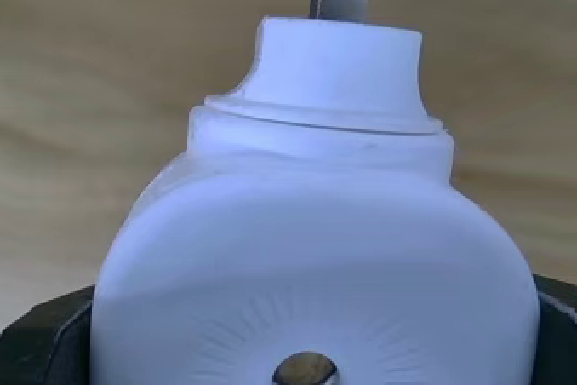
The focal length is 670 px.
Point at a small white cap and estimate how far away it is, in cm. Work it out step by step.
Pixel: (322, 74)
Opposite edges: (322, 125), (333, 23)
Span in pixels = √((333 - 322)² + (125 - 23)²) = 103 px
Real span ≈ 1.2 cm
Depth = focal length × real span / span in pixels = 670 × 1.2 / 103 = 7.8 cm
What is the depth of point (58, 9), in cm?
13.2
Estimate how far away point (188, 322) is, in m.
0.082
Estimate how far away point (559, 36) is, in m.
0.127
